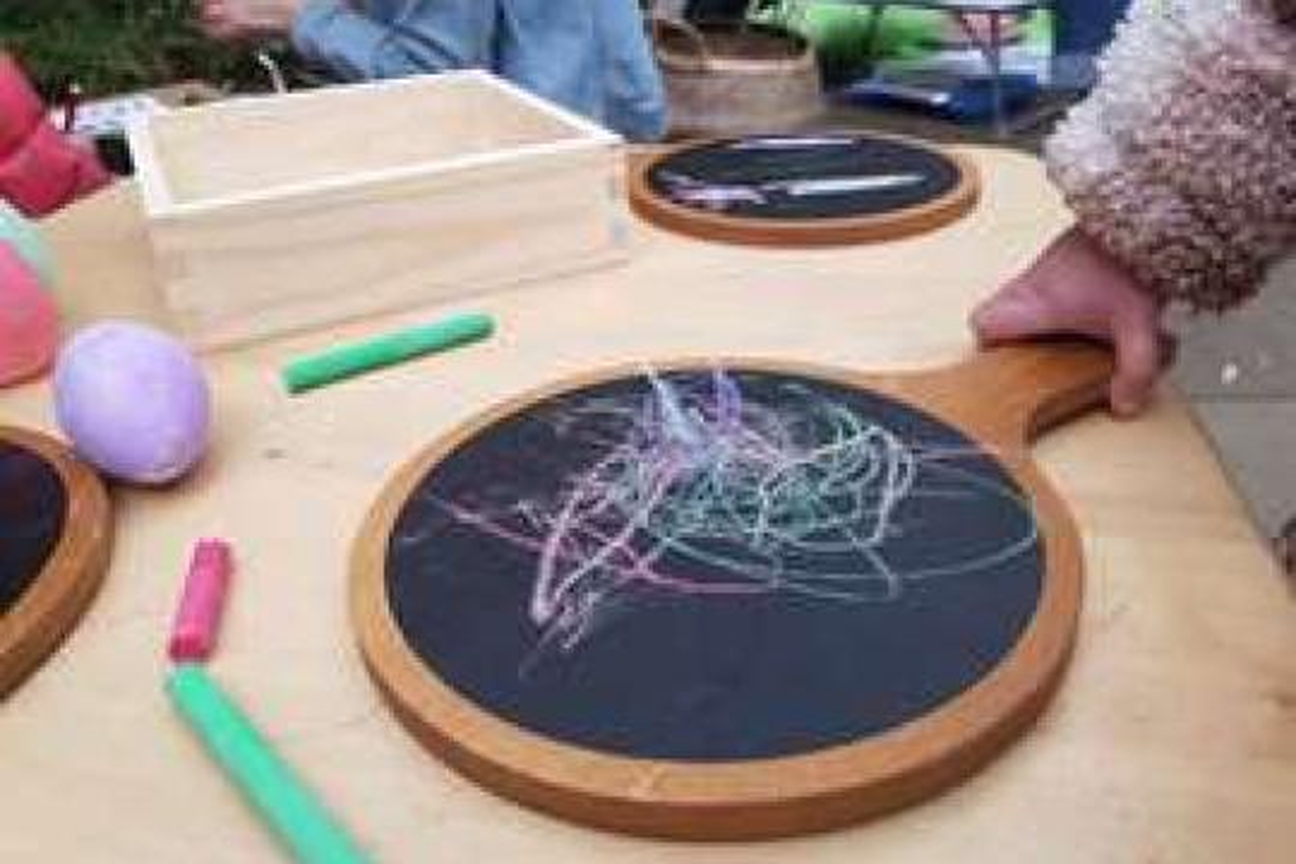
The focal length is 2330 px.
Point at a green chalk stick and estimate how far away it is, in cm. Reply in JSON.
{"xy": [385, 351], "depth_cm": 86.4}
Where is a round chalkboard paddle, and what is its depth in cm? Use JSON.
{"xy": [733, 589], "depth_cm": 69.1}
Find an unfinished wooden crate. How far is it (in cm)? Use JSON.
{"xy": [370, 202], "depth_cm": 87.4}
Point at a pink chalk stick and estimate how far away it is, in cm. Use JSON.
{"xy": [202, 603], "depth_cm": 71.2}
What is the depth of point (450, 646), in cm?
67.4
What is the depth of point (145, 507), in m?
0.77
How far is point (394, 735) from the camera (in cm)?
66.6
